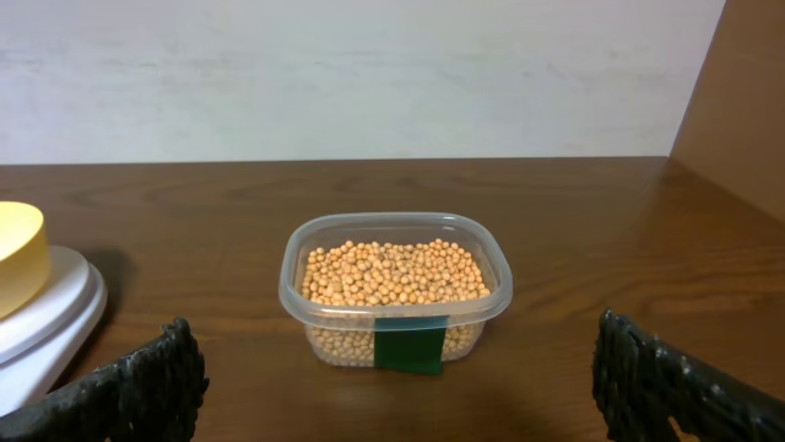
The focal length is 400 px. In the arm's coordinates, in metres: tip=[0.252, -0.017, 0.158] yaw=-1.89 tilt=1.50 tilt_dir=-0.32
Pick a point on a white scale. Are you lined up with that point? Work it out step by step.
White scale: pixel (44, 332)
Going straight down, the gripper lands: below the image
Error right in the image ≈ -0.235 m
Error up in the image ≈ 0.130 m
Image right, in the arm's axes = (cos(yaw), sin(yaw)) = (cos(-1.89), sin(-1.89)) = (-0.314, -0.949)
Image up, in the arm's axes = (-sin(yaw), cos(yaw)) = (0.949, -0.314)
Move = error right × image right + error up × image up = -0.235 × (-0.314, -0.949) + 0.130 × (0.949, -0.314) = (0.197, 0.182) m
Target = tip + move = (0.252, -0.017) + (0.197, 0.182) = (0.449, 0.165) m
Distance to move = √(0.197² + 0.182²) = 0.268 m
Lined up (within 0.02 m)? 0.268 ≥ 0.02, so no
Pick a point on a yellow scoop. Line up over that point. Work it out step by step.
Yellow scoop: pixel (22, 233)
Going straight down, the gripper lands: below the image
Error right in the image ≈ -0.265 m
Error up in the image ≈ 0.175 m
Image right, in the arm's axes = (cos(yaw), sin(yaw)) = (cos(-1.89), sin(-1.89)) = (-0.314, -0.949)
Image up, in the arm's axes = (-sin(yaw), cos(yaw)) = (0.949, -0.314)
Move = error right × image right + error up × image up = -0.265 × (-0.314, -0.949) + 0.175 × (0.949, -0.314) = (0.249, 0.197) m
Target = tip + move = (0.252, -0.017) + (0.249, 0.197) = (0.501, 0.180) m
Distance to move = √(0.249² + 0.197²) = 0.318 m
Already lined up (within 0.02 m)? 0.318 ≥ 0.02, so no
